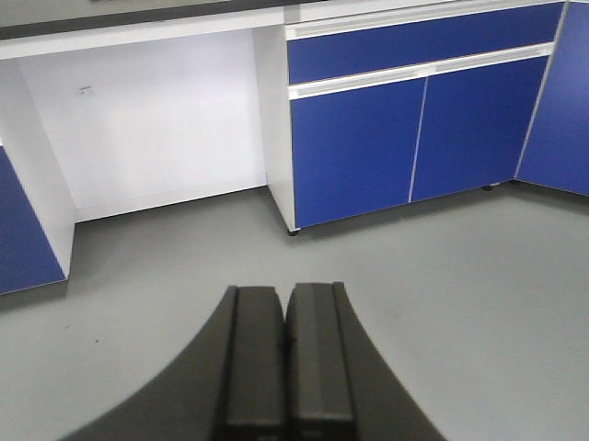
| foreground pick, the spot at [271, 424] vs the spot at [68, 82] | the spot at [271, 424] |
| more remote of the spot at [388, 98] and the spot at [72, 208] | the spot at [72, 208] |
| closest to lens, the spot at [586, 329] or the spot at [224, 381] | the spot at [224, 381] |
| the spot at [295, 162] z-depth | 1.24 metres |
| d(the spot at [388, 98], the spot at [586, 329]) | 0.75 metres |
